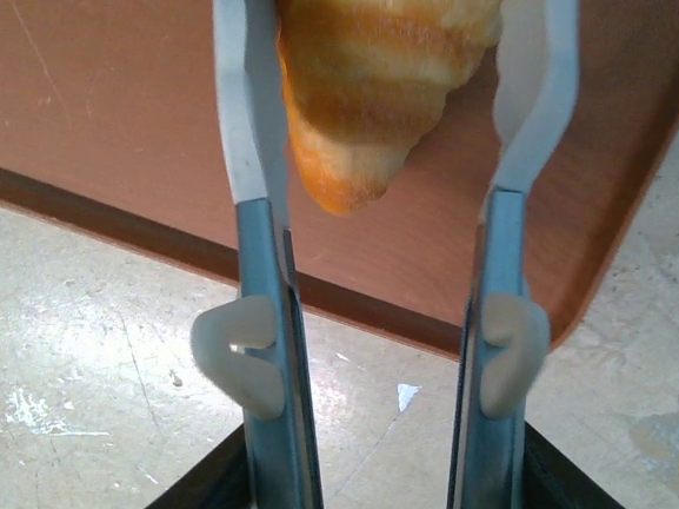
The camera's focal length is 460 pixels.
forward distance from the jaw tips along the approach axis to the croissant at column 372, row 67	6 cm
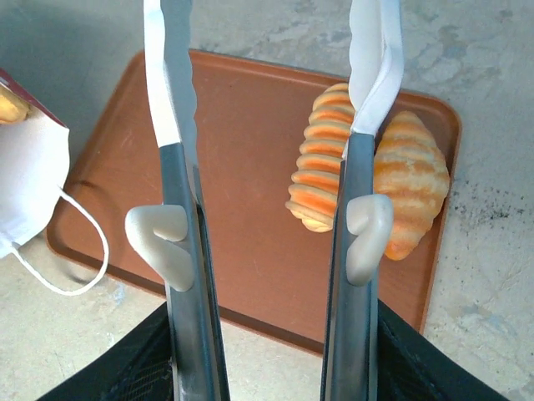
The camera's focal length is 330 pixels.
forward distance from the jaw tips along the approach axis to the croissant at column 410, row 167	18 cm
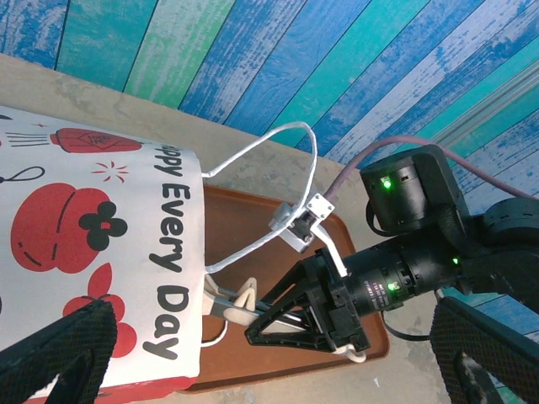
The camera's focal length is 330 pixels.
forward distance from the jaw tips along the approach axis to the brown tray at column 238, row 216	37 cm
